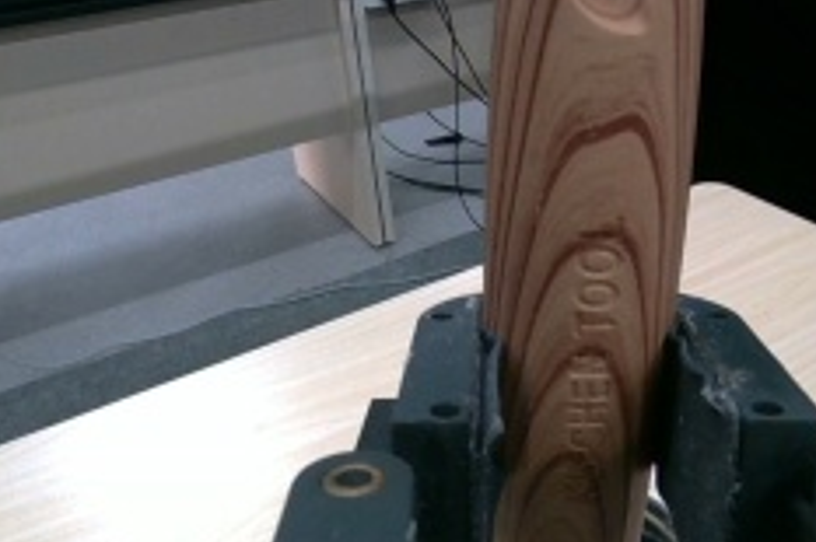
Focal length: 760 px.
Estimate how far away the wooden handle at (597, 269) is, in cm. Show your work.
Physical size ≈ 2.3 cm
Edges: (487, 263), (675, 274)
Apparent size = √((675 − 487)² + (274 − 263)²) = 188 px
Depth = focal length × physical size / apparent size = 760 × 2.3 / 188 = 9.3 cm
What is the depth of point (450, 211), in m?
2.228
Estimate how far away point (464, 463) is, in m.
0.077
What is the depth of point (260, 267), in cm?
198.3
